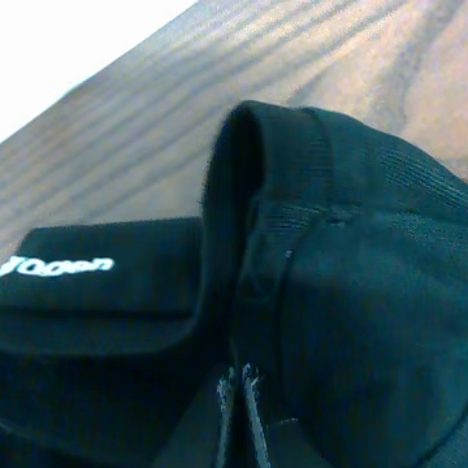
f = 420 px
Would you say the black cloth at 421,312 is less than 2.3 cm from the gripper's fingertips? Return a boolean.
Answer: false
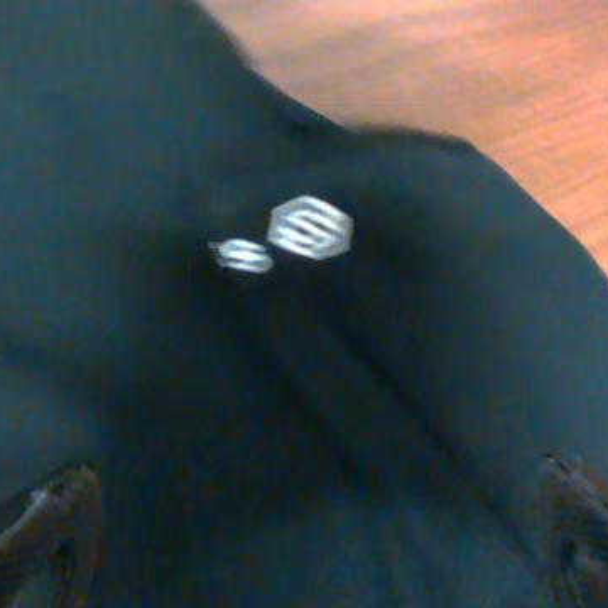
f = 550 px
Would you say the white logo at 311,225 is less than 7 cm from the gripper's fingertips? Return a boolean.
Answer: false
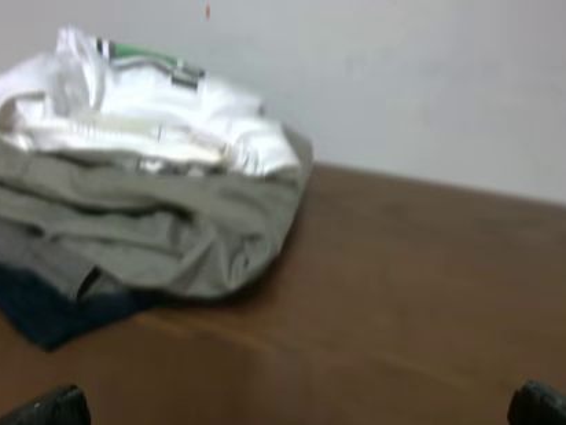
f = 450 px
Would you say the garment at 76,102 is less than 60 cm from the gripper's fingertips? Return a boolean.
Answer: true
